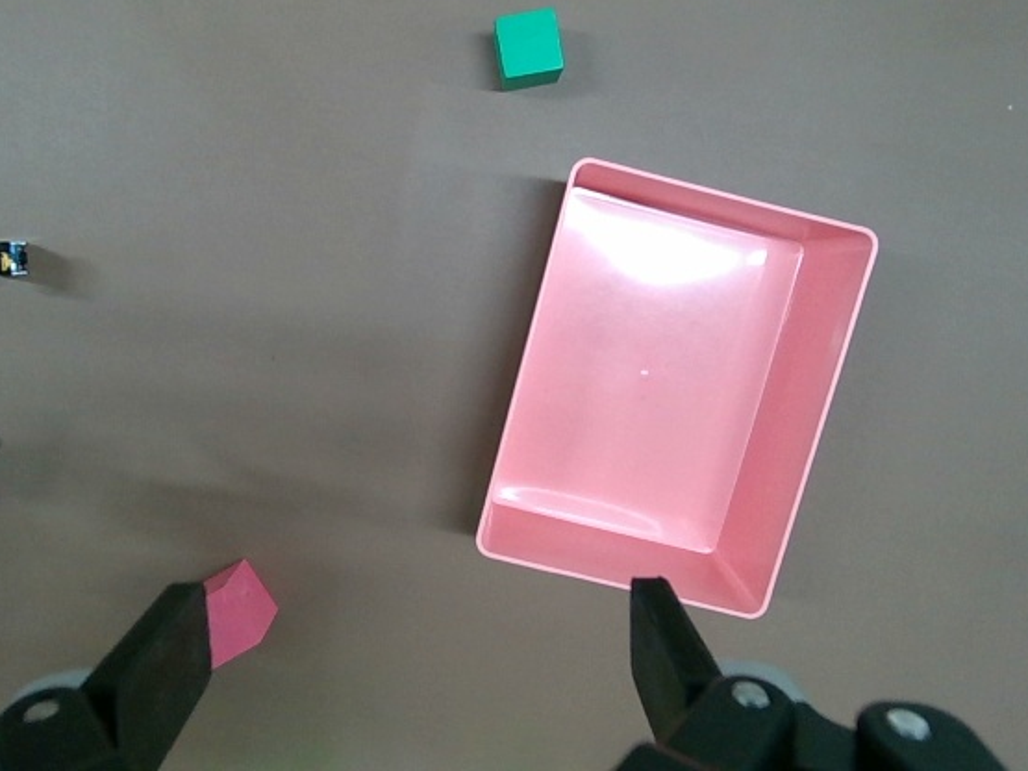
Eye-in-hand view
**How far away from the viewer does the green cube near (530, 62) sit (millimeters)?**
Around 575 mm.

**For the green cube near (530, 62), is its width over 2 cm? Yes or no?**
Yes.

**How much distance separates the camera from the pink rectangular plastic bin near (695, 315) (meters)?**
That's 0.644 m.

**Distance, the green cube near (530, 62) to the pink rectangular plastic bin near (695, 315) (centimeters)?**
My estimate is 26.4 cm.

